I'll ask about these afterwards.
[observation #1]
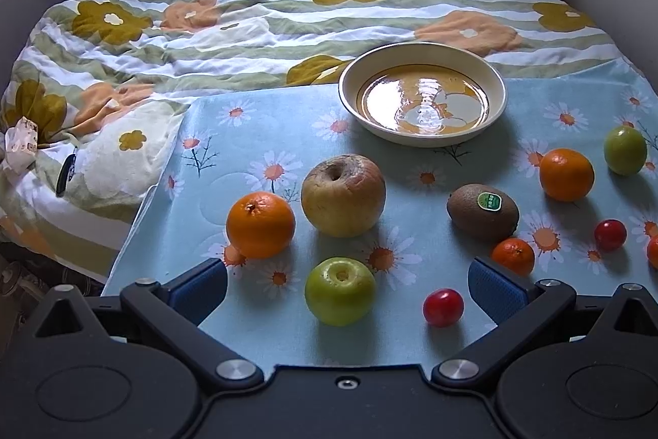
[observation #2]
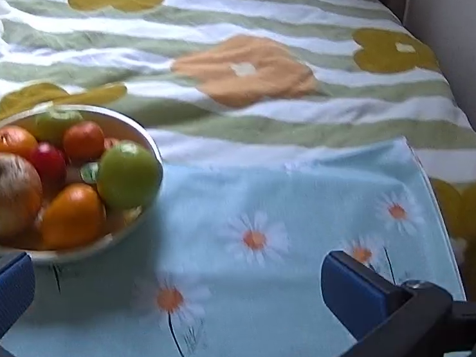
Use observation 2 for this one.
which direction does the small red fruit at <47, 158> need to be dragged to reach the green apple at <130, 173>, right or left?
right
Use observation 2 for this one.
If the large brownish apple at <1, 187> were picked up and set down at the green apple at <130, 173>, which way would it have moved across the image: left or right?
right
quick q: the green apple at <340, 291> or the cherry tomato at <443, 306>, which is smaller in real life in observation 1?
cherry tomato
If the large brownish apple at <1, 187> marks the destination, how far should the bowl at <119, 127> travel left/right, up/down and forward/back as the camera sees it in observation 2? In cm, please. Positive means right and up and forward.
-8.4, -5.2, -11.9
